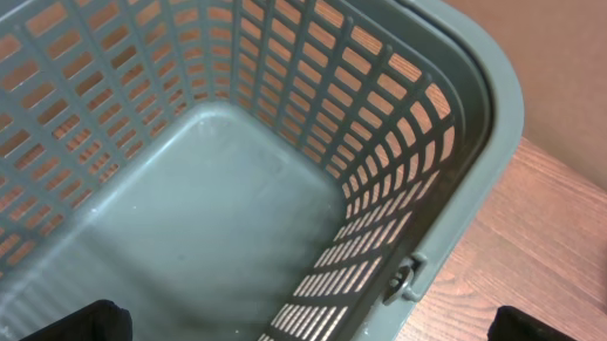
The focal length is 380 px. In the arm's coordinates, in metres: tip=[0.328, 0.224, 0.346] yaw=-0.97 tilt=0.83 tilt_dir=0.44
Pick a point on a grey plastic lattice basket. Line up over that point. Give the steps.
Grey plastic lattice basket: pixel (223, 142)
Where the gripper would land: (249, 329)
Offset right in the image ≈ -0.045 m
Offset up in the image ≈ 0.215 m
Image right, in the arm's axes = (cos(yaw), sin(yaw)) = (cos(-0.97), sin(-0.97)) = (0.565, -0.825)
Image up, in the arm's axes = (-sin(yaw), cos(yaw)) = (0.825, 0.565)
Move = offset right × image right + offset up × image up = -0.045 × (0.565, -0.825) + 0.215 × (0.825, 0.565) = (0.152, 0.159) m
Target = tip + move = (0.328, 0.224) + (0.152, 0.159) = (0.480, 0.383) m
Distance to move = √(0.152² + 0.159²) = 0.220 m
Lined up before the move (within 0.02 m)? 0.220 ≥ 0.02, so no
